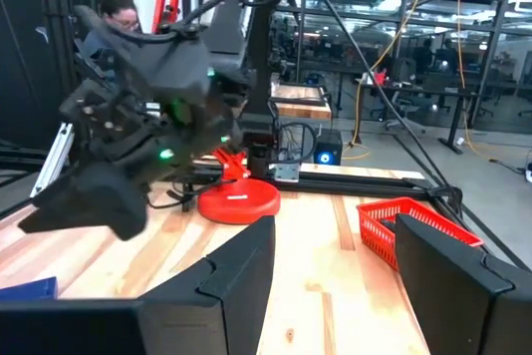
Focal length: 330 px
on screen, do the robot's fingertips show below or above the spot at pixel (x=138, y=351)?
above
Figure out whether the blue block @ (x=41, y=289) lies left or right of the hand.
left
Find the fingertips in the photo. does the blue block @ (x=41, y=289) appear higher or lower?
lower
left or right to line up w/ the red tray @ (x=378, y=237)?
right
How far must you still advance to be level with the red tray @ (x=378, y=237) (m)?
0.313 m
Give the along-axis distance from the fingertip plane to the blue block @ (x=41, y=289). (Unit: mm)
181 mm
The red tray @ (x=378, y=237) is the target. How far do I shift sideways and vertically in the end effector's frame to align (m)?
right by 0.086 m; down by 0.192 m
